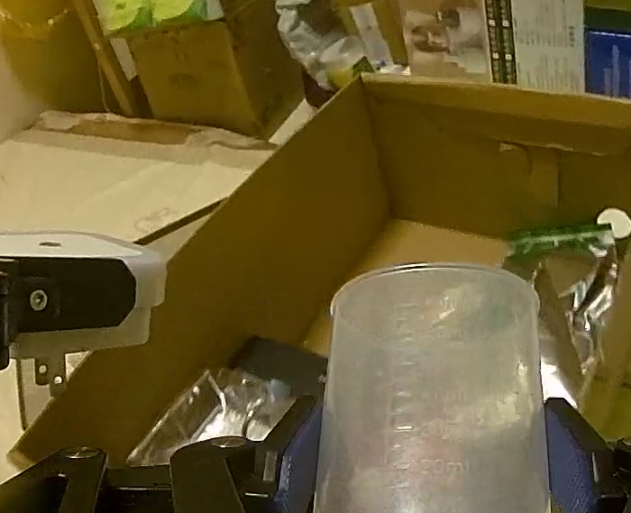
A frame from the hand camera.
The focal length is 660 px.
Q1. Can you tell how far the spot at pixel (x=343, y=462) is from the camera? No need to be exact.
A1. 12 centimetres

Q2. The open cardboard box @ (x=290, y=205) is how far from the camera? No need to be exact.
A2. 42 centimetres

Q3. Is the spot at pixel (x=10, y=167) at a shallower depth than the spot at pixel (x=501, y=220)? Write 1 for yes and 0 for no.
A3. 0

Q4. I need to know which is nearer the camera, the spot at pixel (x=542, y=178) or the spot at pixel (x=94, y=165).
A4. the spot at pixel (x=542, y=178)

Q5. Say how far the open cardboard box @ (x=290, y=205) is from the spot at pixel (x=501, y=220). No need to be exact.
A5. 16 centimetres

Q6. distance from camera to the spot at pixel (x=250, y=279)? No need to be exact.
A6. 40 centimetres

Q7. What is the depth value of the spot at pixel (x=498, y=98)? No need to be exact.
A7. 41 centimetres

